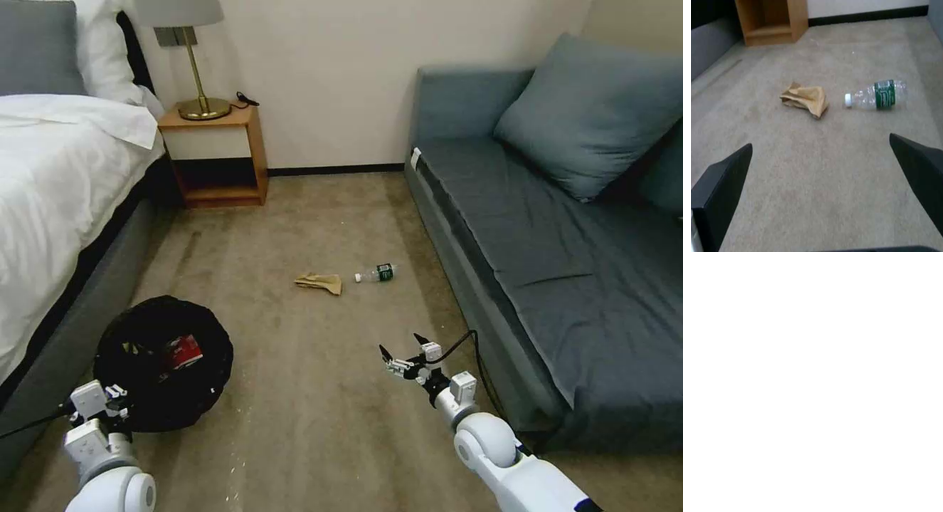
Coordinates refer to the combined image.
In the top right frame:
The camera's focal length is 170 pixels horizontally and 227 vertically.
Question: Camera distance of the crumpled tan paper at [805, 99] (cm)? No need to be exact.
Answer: ~58 centimetres.

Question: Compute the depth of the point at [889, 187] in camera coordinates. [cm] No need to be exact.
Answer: ~37 centimetres.

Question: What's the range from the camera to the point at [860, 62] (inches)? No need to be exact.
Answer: ~32 inches.

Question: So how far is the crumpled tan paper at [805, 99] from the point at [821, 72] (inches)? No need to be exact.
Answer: ~9 inches.

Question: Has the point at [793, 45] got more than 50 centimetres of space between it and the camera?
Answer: Yes.

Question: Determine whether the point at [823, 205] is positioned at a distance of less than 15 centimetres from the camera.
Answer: No.

